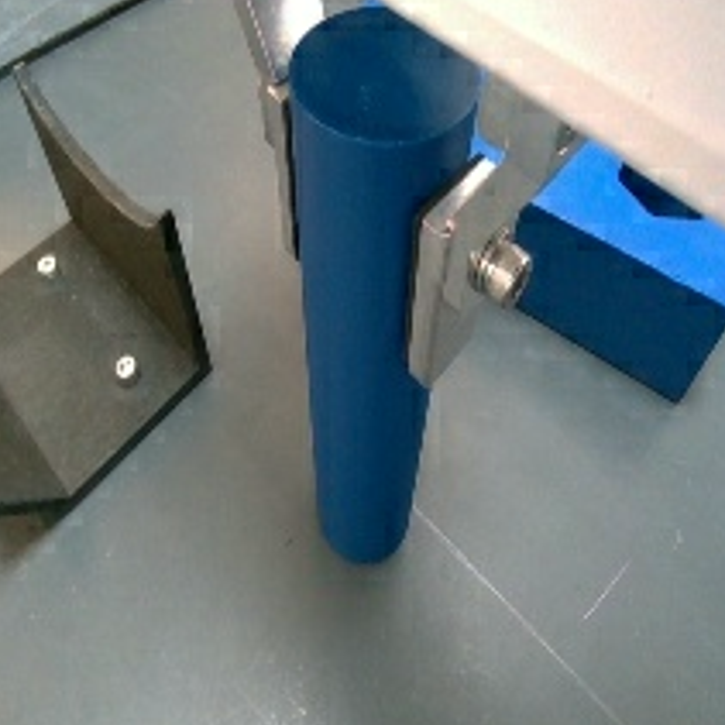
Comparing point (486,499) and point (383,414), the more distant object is point (486,499).
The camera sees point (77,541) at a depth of 9 inches.
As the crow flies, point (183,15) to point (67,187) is 8 inches.
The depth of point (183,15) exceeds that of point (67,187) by 6 inches.
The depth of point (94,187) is 9 inches.
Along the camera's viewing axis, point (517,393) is 10 inches out.
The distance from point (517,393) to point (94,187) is 8 inches.
